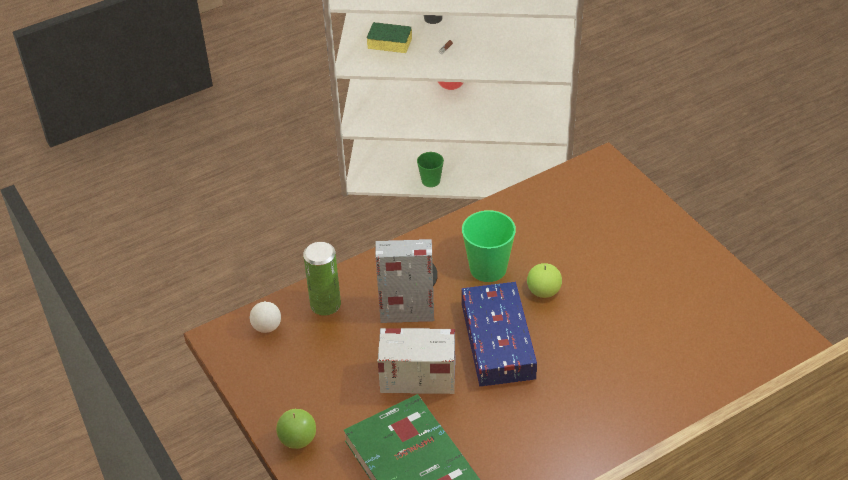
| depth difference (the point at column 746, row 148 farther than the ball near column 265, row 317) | 1.59 m |
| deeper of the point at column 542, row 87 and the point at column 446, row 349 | the point at column 542, row 87 |
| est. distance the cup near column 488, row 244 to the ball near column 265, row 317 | 0.42 m |
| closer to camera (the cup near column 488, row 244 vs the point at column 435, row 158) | the cup near column 488, row 244 |
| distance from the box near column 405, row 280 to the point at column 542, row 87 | 1.61 m |
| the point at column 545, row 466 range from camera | 1.97 m |
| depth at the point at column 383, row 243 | 2.09 m |
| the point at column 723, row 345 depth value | 2.12 m |
